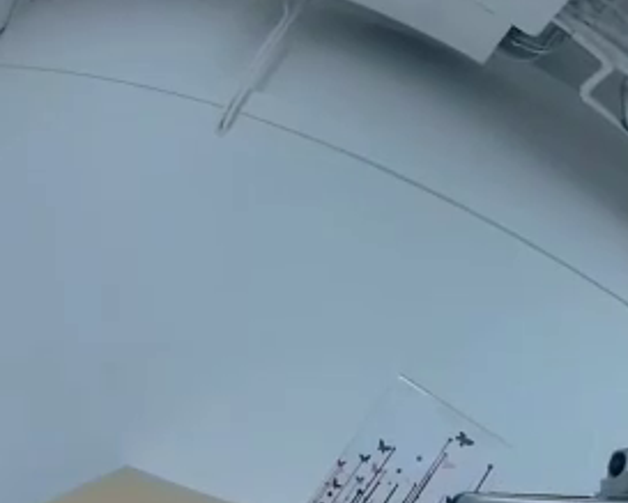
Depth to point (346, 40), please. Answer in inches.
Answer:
68.9 inches
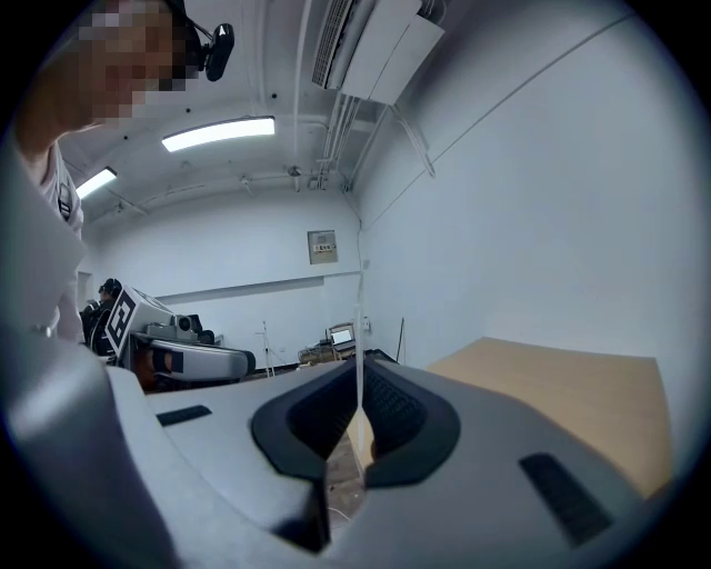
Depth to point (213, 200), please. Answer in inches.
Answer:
84.2 inches
